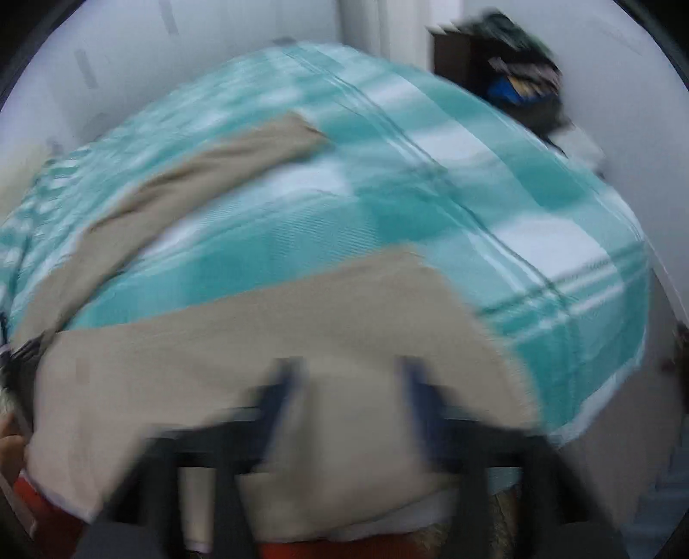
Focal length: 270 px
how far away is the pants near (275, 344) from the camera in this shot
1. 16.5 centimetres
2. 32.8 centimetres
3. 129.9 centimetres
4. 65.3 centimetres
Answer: 1.
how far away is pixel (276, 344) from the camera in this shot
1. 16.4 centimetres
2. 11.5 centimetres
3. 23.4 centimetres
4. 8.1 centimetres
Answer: 1.
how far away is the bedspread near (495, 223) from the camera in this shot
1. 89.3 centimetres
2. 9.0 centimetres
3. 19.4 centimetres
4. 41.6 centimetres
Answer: 3.
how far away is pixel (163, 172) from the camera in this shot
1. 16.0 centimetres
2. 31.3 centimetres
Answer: 2.
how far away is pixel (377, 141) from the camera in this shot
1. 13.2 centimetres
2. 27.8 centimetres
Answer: 2.
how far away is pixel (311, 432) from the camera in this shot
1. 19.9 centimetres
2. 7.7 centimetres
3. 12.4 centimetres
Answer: 3.
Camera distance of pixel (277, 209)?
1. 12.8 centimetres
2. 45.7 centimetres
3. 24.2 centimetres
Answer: 3.
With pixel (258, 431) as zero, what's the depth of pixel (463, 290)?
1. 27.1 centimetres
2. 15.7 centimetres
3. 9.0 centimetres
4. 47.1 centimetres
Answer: 3.
